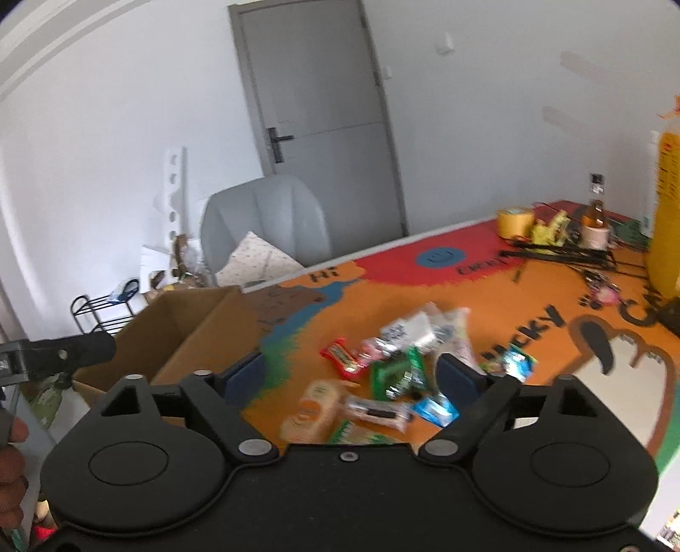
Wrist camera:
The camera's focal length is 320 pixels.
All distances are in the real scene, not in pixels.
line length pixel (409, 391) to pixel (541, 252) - 376mm
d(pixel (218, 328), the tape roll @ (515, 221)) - 546mm
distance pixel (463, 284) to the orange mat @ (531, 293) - 106mm
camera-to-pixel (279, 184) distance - 1146mm
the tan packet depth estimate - 277mm
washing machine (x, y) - Not found
